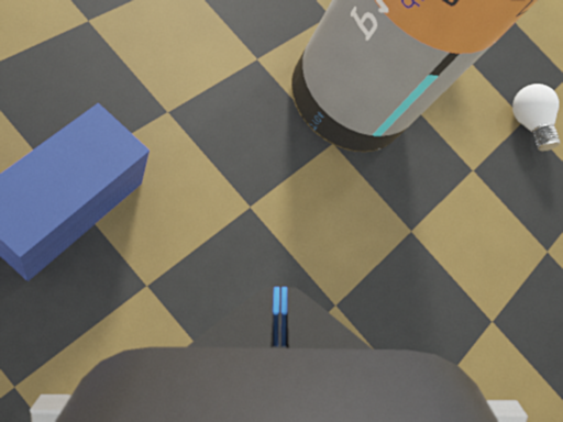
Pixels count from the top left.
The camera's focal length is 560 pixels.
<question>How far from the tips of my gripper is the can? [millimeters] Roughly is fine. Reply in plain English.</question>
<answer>It's 113 mm.</answer>
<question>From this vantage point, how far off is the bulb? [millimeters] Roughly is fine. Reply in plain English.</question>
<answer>Close to 317 mm.</answer>
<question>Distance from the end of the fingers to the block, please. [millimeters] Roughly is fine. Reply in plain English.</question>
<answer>Around 92 mm, I'd say.</answer>
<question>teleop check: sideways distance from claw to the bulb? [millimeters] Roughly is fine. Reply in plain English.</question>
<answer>For the bulb: 145 mm right.</answer>
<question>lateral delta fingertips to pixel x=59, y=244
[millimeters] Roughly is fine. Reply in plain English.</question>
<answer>I'd say 84 mm left.</answer>
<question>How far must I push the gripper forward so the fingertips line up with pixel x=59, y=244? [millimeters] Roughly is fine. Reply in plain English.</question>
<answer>Approx. 51 mm.</answer>
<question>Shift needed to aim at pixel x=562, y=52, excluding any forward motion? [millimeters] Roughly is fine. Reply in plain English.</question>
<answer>Jog 187 mm right and 74 mm up.</answer>
